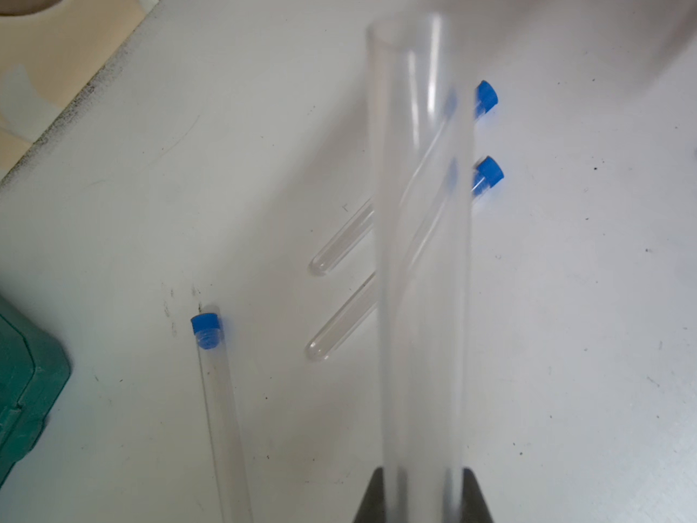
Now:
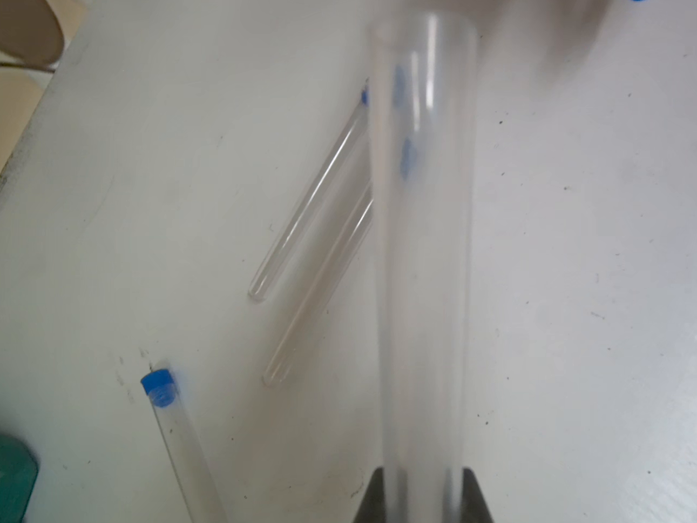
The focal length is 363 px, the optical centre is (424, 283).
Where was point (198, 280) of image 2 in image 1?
[263, 237]
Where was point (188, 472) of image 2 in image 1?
[216, 417]
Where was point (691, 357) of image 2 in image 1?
out of view
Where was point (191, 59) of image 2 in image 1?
[299, 23]
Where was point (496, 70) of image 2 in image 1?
[601, 116]
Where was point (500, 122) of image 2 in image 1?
[595, 168]
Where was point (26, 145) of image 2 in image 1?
[119, 61]
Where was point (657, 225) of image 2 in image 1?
out of view
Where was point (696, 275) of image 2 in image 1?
out of view
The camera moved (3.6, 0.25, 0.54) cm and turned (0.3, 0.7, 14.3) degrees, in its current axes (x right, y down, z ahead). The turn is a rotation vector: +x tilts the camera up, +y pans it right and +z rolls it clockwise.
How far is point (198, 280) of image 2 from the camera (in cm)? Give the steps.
In image 1: (263, 237)
Lens distortion: small
Corrected for the turn = (263, 237) rotated by (-0.3, -0.7, -14.3) degrees = (252, 281)
Parallax in x = 252 - 198 = 54 px
Pixels from centre = 252 - 424 = -172 px
Depth = (focal length * move right - pixels from centre * move ahead) / parallax = (363 * 3.6 - (-172) * 0.54) / 54 = (1306.8 - (-92.88)) / 54 = 1399.68 / 54 = 25.9 cm
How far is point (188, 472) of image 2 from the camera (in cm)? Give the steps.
In image 1: (216, 417)
Lens distortion: small, but non-square pixels can throw off triangulation
Depth ≈ 23.2 cm
